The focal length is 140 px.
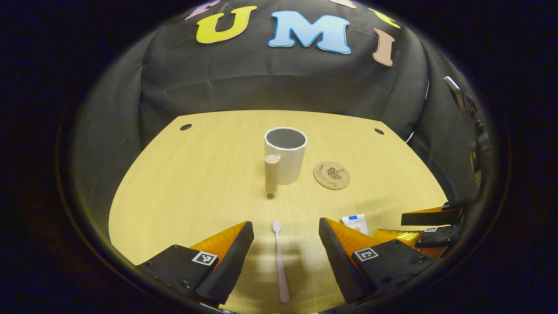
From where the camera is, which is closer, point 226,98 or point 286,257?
point 286,257

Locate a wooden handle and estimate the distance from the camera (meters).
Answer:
(271, 173), 0.205 meters

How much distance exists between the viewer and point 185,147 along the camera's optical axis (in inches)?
13.90

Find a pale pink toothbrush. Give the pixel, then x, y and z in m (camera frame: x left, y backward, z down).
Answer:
[279,259], at (-0.001, -0.159, 0.177)

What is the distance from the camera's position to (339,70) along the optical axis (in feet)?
1.501

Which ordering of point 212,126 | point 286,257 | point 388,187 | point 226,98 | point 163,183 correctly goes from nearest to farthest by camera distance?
point 286,257 → point 163,183 → point 388,187 → point 212,126 → point 226,98

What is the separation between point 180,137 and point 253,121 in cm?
28.0

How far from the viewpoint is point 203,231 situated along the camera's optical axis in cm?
18.4

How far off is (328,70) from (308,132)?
1.209ft

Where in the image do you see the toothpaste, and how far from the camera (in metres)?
[355, 222], 0.197 metres

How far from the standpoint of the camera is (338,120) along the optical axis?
1.808 feet

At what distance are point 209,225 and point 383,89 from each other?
0.917 meters

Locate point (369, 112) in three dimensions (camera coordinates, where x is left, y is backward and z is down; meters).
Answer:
(-0.487, -0.584, -0.283)

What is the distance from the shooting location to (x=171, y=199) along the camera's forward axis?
0.716ft

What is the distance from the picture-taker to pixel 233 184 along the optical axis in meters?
0.272

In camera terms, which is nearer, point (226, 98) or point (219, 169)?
point (219, 169)

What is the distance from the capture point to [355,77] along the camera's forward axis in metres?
0.467

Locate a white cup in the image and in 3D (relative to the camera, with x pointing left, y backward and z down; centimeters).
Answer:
(286, 155), at (-1.2, -22.6, -0.7)

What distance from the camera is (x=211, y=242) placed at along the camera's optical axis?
0.279ft

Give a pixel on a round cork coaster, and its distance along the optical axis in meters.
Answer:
(331, 175), 0.300 meters

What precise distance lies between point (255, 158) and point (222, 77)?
19.45 inches

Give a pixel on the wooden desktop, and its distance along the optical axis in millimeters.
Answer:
(182,182), 258 millimeters

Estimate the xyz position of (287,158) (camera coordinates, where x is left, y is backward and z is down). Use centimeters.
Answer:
(-1.3, -23.2, 0.0)
